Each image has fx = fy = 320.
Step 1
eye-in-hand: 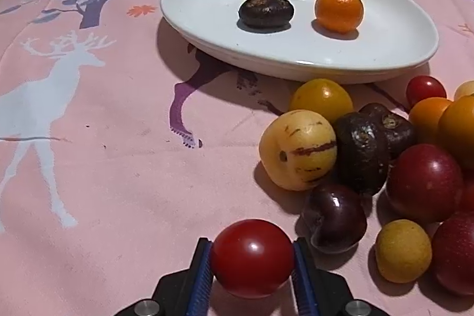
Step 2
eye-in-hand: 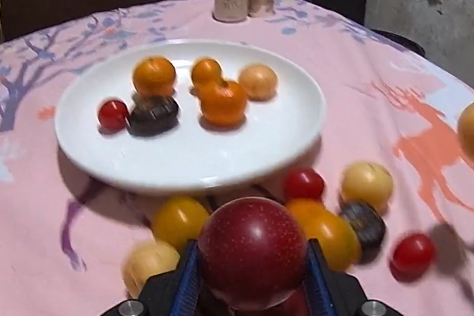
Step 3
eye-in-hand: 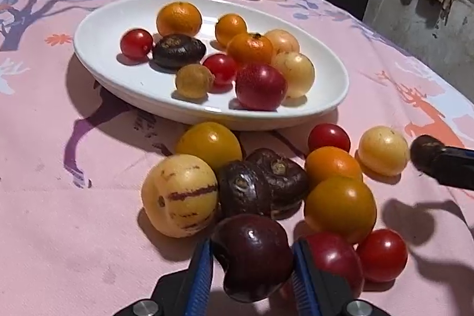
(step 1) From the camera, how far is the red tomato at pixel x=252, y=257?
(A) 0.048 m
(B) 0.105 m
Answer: (B) 0.105 m
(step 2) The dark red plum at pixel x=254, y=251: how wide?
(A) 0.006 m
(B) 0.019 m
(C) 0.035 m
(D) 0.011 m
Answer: (C) 0.035 m
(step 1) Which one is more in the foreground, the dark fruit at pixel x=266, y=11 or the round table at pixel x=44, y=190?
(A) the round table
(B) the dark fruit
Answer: (A) the round table
